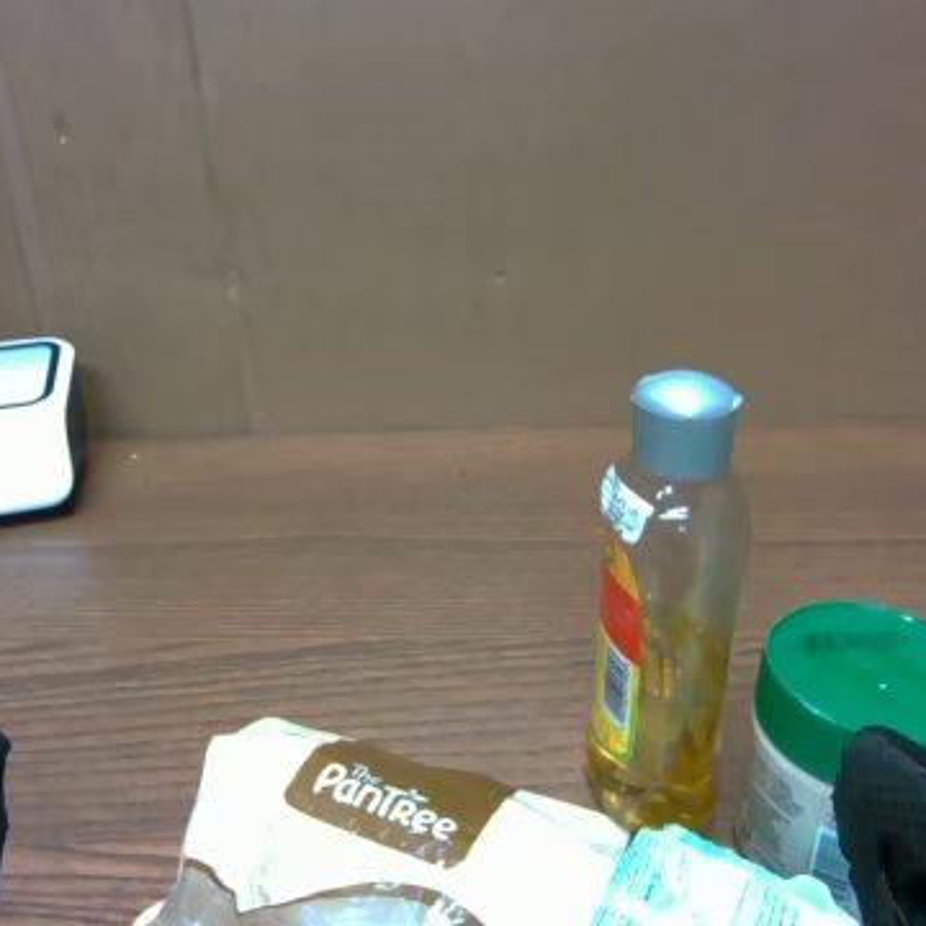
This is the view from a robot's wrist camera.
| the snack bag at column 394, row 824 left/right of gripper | left |
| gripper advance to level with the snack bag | 13.3 cm |
